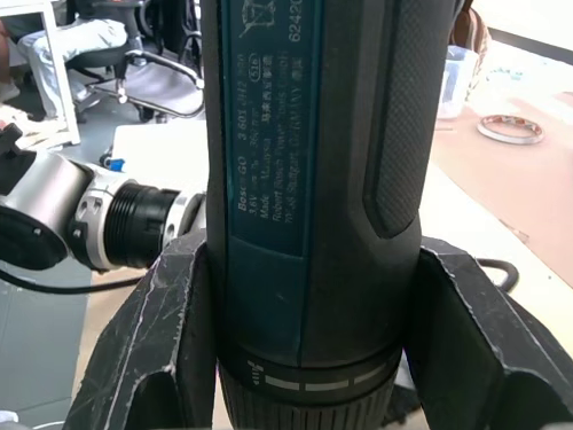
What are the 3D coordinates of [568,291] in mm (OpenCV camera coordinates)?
(235, 63, 381)

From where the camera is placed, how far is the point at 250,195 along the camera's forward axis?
0.215 feet

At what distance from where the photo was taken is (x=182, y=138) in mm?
605

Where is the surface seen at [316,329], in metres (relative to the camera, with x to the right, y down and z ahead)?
(0.005, 0.018, 0.074)

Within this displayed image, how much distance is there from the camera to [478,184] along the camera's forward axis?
0.533 metres

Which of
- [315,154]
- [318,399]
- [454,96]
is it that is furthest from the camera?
[454,96]

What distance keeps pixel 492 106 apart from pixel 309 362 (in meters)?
0.784

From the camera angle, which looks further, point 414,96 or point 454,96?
point 454,96

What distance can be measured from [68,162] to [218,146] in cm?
25.6

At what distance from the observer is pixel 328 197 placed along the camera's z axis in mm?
63

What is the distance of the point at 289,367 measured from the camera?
0.078m

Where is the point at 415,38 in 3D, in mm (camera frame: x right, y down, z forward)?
(17, -23, 58)

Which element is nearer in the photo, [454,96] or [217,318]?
[217,318]

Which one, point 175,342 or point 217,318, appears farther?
point 217,318

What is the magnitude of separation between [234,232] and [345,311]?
2.2cm

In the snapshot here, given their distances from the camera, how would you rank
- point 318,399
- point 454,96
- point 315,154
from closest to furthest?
point 315,154 → point 318,399 → point 454,96

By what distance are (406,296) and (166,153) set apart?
0.525 meters

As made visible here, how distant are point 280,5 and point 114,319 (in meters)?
0.050

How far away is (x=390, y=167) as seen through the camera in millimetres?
63

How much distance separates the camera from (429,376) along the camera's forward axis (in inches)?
3.08

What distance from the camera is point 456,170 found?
56.0 cm

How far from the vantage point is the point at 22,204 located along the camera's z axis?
0.849ft

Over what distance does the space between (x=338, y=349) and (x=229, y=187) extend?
0.033 m
